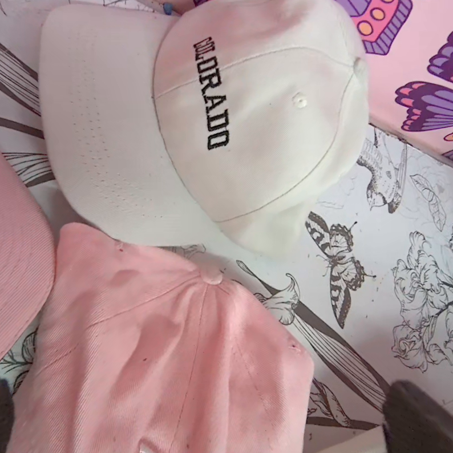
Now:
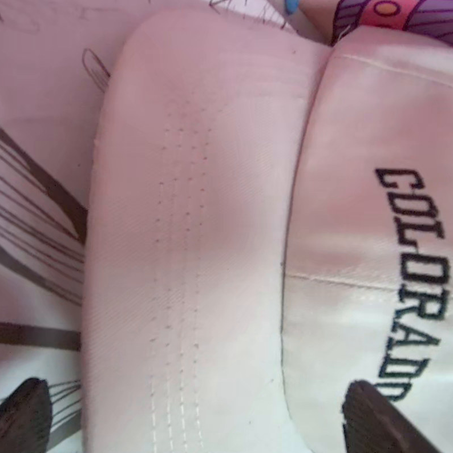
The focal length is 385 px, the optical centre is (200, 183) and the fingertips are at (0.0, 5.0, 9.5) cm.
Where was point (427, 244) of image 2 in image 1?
[208, 55]
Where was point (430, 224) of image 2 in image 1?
[210, 48]
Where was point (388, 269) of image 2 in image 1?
[192, 72]
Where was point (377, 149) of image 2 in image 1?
[194, 37]
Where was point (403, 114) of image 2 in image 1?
[207, 20]
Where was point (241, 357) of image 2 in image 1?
[132, 131]
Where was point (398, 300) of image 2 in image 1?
[200, 84]
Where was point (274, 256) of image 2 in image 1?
[147, 91]
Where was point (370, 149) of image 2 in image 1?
[190, 38]
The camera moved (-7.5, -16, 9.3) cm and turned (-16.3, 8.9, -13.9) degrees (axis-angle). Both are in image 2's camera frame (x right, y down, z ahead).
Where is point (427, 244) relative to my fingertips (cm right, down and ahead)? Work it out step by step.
Same point in image 1: (208, 55)
Lens distortion: small
Without the rotation = (208, 55) rotated by (16.3, -8.9, 13.9) degrees = (195, -84)
Disparity in y = -84 − 244 = -328 px
Pixels from centre = -84 − 183 = -267 px
Depth = (focal length × move down − pixels from centre × move ahead) ÷ disparity = (385 × (-16) − (-267) × 9.3) ÷ (-328) = (-6160 − (-2483.1)) ÷ (-328) = -3676.9 ÷ (-328) = 11.2 cm
Right of the camera = (x − centre x) × depth ÷ focal length = (427 − 200) × 11.2 ÷ 385 = 6.6 cm
Down from the camera = (y − centre y) × depth ÷ focal length = (244 − 183) × 11.2 ÷ 385 = 1.8 cm
From the fingertips = (right, down, depth) − fingertips = (6.6, 1.8, 11.2) − (0.0, 5.0, 9.5) = (6.6, -3.2, 1.7) cm
If I closed now, would that point be between the fingertips? no
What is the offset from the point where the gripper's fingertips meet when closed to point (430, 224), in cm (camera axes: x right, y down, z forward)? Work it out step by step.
Same point in image 1: (210, 48)
Lens distortion: small
Without the rotation = (210, 48) rotated by (16.3, -8.9, 13.9) degrees = (199, -92)
Disparity in y = -92 − 224 = -316 px
Pixels from centre = -92 − 183 = -275 px
Depth = (focal length × move down − pixels from centre × move ahead) ÷ disparity = (385 × (-16) − (-275) × 9.3) ÷ (-316) = (-6160 − (-2557.5)) ÷ (-316) = -3602.5 ÷ (-316) = 11.4 cm
Right of the camera = (x − centre x) × depth ÷ focal length = (430 − 200) × 11.4 ÷ 385 = 6.8 cm
Down from the camera = (y − centre y) × depth ÷ focal length = (224 − 183) × 11.4 ÷ 385 = 1.2 cm
From the fingertips = (right, down, depth) − fingertips = (6.8, 1.2, 11.4) − (0.0, 5.0, 9.5) = (6.8, -3.8, 1.9) cm
If I closed now, would that point be between the fingertips? no
